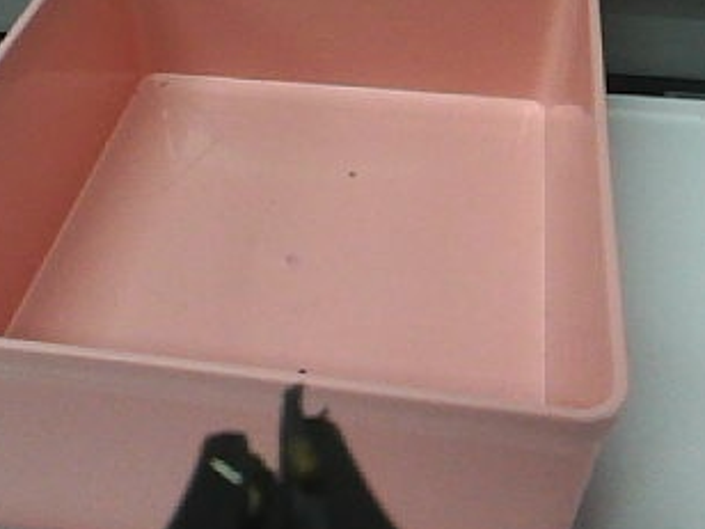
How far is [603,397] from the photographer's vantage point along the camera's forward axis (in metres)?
0.317

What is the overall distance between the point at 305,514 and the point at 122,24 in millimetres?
514

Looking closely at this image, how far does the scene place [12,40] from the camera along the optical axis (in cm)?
44.7

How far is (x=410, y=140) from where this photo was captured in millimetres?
572

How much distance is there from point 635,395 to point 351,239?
0.456ft

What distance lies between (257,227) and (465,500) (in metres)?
0.214

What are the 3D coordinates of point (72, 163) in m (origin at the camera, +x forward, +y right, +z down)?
(0.521, -0.132, -0.047)

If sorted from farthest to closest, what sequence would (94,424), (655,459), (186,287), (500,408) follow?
(186,287) > (655,459) > (94,424) > (500,408)

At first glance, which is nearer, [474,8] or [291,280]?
[291,280]

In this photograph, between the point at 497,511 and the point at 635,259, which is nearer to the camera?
the point at 497,511

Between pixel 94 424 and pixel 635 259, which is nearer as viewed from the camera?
pixel 94 424

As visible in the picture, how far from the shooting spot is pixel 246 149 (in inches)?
22.14

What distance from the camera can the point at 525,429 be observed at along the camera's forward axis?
310 millimetres

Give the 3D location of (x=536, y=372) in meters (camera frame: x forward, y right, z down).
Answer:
(0.454, 0.072, 0.042)

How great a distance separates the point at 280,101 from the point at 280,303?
0.514ft

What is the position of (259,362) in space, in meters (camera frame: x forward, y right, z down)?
(0.454, -0.037, 0.040)

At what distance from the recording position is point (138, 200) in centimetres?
53.0

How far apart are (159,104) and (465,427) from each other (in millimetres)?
337

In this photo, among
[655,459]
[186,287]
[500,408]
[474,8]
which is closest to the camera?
[500,408]

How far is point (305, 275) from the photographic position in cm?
49.3

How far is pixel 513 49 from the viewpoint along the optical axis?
581 mm

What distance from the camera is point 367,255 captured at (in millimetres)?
504

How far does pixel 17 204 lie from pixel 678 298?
0.282 metres
